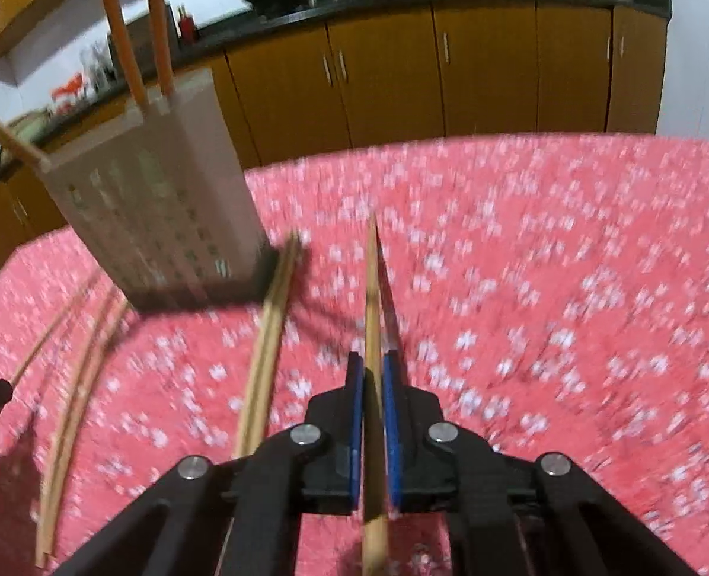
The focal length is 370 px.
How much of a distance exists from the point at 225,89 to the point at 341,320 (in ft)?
4.25

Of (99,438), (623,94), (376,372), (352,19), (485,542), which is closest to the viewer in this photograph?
(485,542)

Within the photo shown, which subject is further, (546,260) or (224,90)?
(224,90)

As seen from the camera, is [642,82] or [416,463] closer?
[416,463]

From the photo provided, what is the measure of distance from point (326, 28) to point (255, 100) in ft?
1.24

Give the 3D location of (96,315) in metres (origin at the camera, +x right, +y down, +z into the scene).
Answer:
(-0.235, 0.027, 0.270)

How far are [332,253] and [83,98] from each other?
2165 millimetres

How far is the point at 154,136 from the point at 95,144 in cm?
4.1

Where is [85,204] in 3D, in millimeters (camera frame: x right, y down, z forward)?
(-174, -51, 183)

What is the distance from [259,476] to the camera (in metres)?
0.06

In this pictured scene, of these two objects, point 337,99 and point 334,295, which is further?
point 337,99

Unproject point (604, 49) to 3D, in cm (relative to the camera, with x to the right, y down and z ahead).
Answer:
(103.0, -98.6, 99.6)

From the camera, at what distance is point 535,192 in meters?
0.27

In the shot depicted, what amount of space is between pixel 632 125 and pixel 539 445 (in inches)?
72.98

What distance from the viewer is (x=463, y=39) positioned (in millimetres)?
1049

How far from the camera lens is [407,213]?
280mm

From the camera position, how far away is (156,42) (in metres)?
0.11

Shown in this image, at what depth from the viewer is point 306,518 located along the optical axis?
140 millimetres

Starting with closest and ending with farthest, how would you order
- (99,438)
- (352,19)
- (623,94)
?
(99,438), (352,19), (623,94)

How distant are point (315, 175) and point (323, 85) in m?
1.04

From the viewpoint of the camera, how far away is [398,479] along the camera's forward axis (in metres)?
0.07

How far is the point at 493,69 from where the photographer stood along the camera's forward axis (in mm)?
1127

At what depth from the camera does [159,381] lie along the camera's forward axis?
20.9 cm
